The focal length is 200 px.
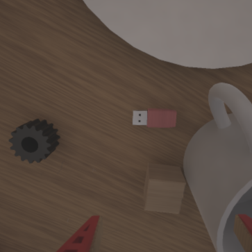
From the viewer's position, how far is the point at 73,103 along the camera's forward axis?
17.4 cm

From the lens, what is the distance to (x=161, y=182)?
0.514 feet

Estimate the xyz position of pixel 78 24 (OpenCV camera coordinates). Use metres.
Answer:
(-0.035, -0.076, 0.157)

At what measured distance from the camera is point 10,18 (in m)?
0.160

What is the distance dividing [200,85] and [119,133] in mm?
79

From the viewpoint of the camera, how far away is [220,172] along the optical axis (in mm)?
113

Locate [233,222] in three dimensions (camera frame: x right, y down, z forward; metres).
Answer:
(0.089, 0.081, 0.163)

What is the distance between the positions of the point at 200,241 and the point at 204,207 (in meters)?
0.114

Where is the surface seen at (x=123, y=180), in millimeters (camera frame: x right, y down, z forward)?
(-2, 52, 191)

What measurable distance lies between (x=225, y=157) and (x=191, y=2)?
0.110 meters

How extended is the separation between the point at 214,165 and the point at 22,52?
0.164 metres

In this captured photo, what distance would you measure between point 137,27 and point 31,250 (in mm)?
239

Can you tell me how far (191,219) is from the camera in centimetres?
19.8

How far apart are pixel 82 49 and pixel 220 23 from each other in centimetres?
10.4

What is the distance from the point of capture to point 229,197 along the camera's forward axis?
9.7 cm

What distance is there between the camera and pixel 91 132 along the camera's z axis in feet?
0.592

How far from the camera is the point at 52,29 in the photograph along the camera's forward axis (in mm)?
160

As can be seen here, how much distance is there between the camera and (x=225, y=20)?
140 mm
